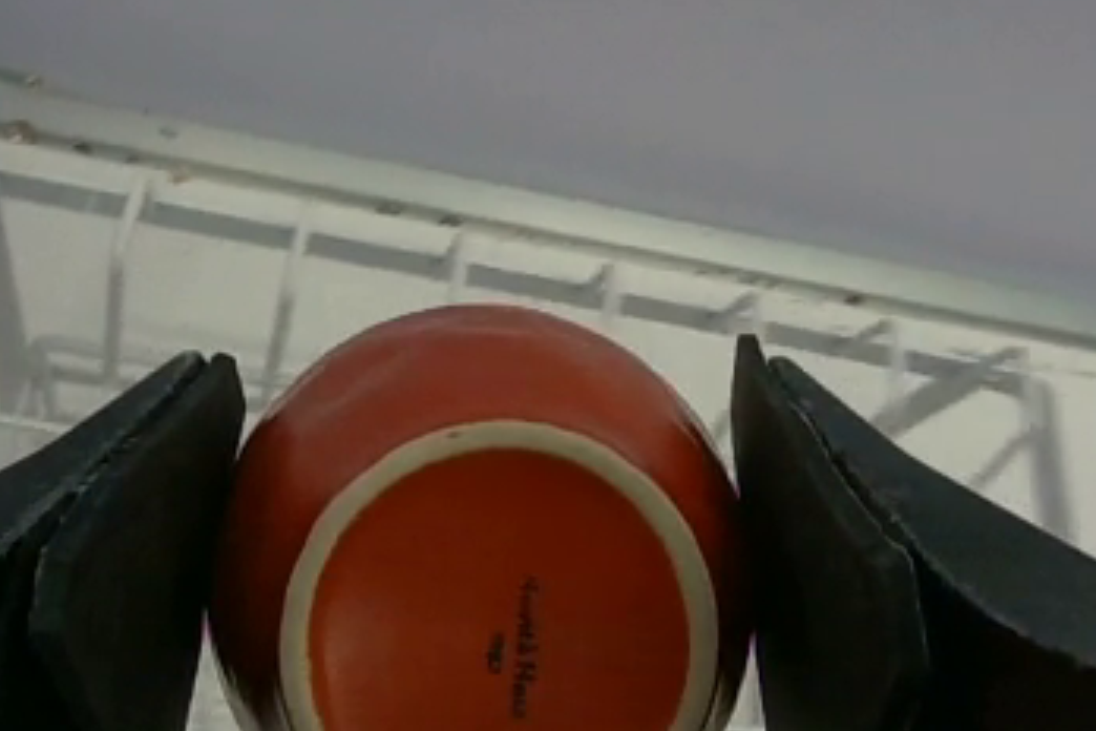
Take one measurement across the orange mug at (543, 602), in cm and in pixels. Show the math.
Physical size: about 5.2 cm
Edges: (235, 708), (739, 536)
Size in the image = sqrt((739 - 235)^2 + (708 - 536)^2) = 533 px
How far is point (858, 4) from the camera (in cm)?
48.7
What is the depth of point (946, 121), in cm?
54.9
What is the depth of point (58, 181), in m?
0.545
